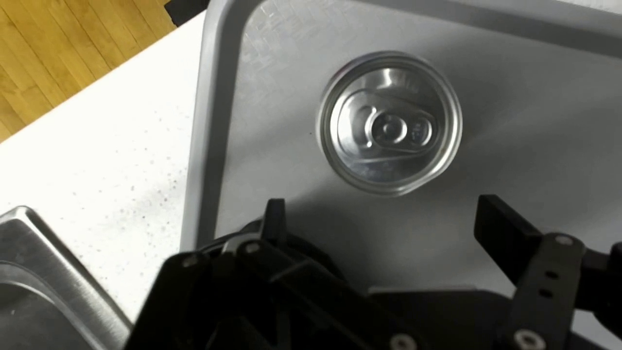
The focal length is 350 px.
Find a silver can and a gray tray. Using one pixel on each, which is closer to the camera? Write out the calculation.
Silver can: pixel (389, 122), depth ≈ 13.4 cm
Gray tray: pixel (526, 54), depth ≈ 22.3 cm
Compare the depths: 13.4 < 22.3
Closer: silver can
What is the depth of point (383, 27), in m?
0.221
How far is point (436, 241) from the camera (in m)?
0.260
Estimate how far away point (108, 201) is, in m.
0.262
